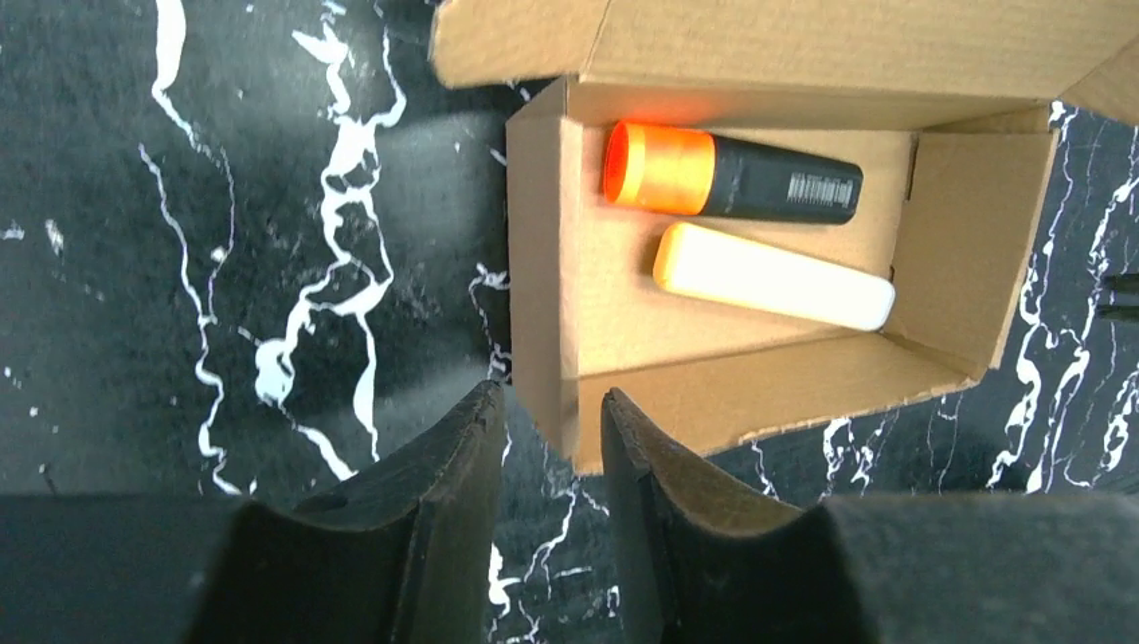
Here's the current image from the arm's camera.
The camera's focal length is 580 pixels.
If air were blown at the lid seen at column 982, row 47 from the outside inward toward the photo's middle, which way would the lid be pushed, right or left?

left

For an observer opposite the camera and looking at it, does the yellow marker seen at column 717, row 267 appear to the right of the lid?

yes

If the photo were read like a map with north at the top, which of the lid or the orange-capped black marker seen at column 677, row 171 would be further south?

the orange-capped black marker

